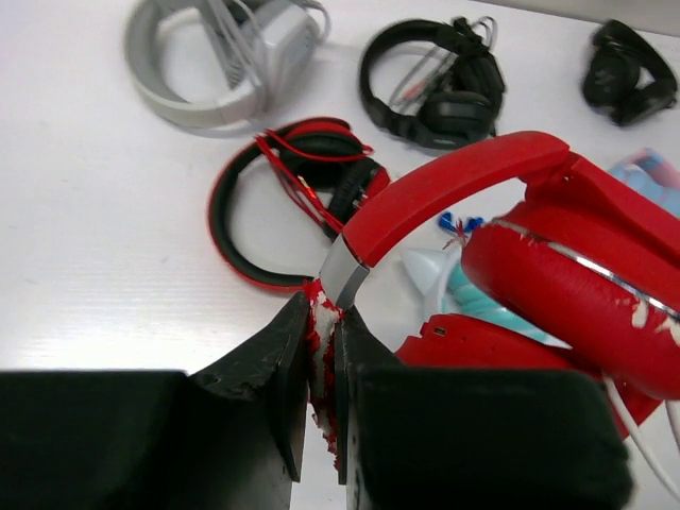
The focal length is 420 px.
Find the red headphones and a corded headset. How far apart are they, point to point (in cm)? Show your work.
Red headphones: pixel (581, 259), depth: about 11.9 cm
Corded headset: pixel (266, 52), depth: about 40.2 cm
Gap in the image plane: about 24.5 cm
Depth gap = 40.2 - 11.9 = 28.3 cm
Total distance = sqrt(gap in the image plane^2 + depth gap^2) = sqrt(24.5^2 + 28.3^2) = 37.4 cm
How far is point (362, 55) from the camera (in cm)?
49.5
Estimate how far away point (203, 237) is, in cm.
42.2
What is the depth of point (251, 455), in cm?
6.2
